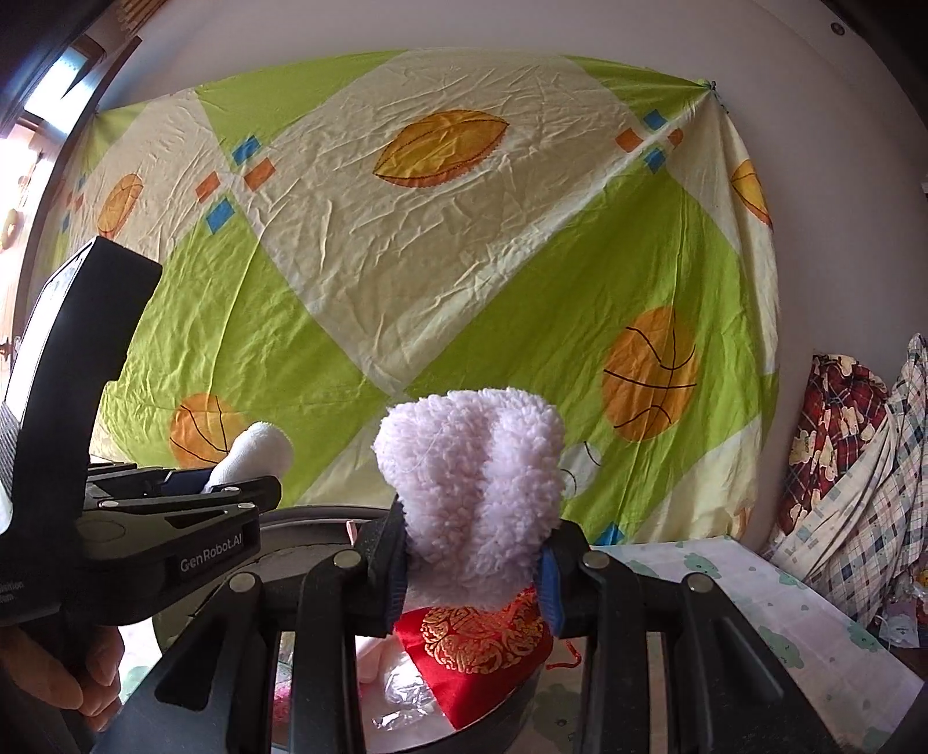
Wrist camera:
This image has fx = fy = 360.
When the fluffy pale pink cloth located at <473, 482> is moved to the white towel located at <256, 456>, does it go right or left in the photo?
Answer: left
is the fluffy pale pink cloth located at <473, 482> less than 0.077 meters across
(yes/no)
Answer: yes
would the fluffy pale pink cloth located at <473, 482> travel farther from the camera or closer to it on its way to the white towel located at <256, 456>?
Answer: farther
